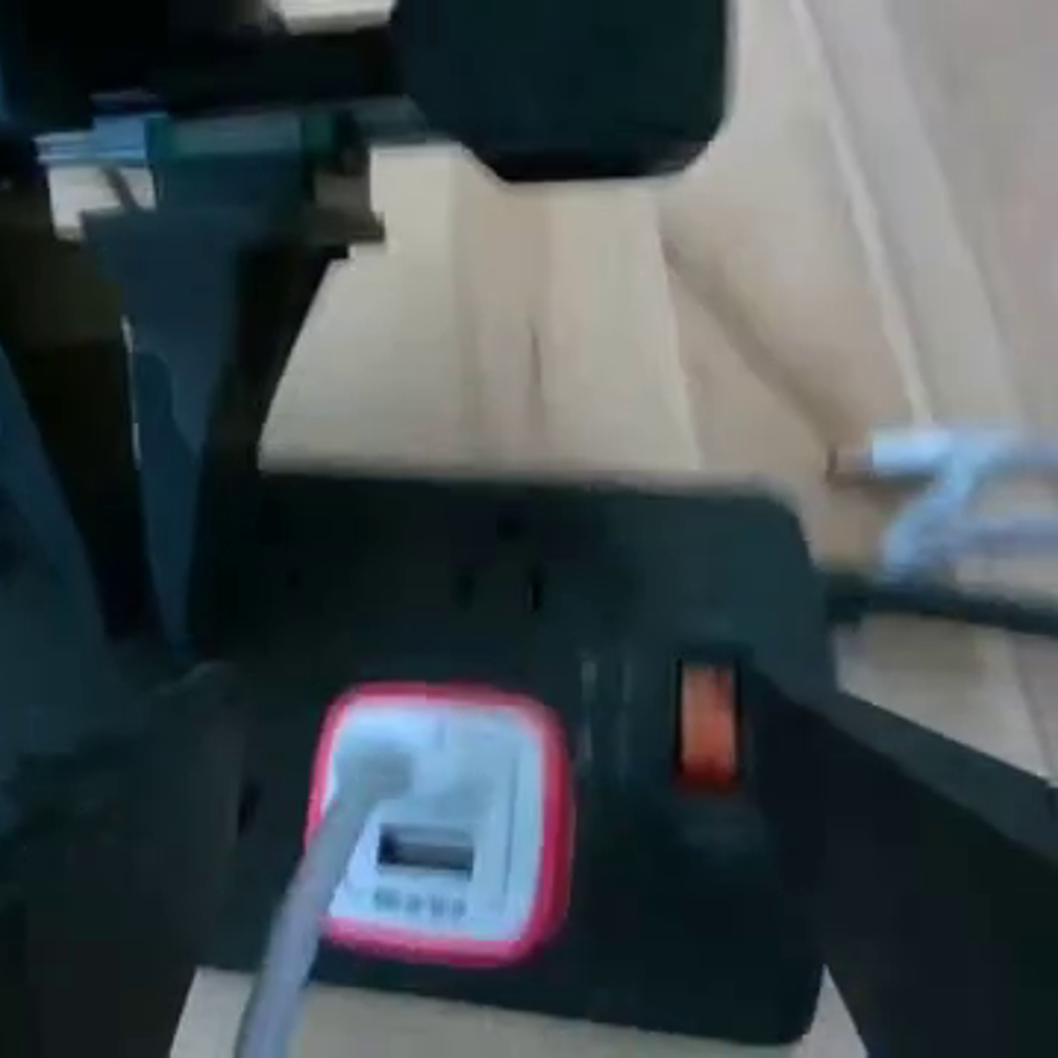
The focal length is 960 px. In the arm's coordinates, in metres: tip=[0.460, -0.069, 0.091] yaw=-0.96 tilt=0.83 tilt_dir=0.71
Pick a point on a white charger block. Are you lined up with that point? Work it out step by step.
White charger block: pixel (456, 877)
Where the gripper would land if lowered straight down: (502, 746)
Offset right in the image ~ -0.006 m
Offset up in the image ~ -0.016 m
Image right, in the arm's axes = (cos(yaw), sin(yaw)) = (cos(-0.96), sin(-0.96)) = (0.574, -0.819)
Image up, in the arm's axes = (-sin(yaw), cos(yaw)) = (0.819, 0.574)
Move = offset right * image right + offset up * image up = -0.006 * (0.574, -0.819) + (-0.016) * (0.819, 0.574) = (-0.017, -0.004) m
New position = tip + move = (0.460, -0.069) + (-0.017, -0.004) = (0.443, -0.073) m
Length of the move = sqrt((-0.017)**2 + (-0.004)**2) = 0.017 m
Lined up (within 0.02 m)? 0.017 < 0.02, so yes
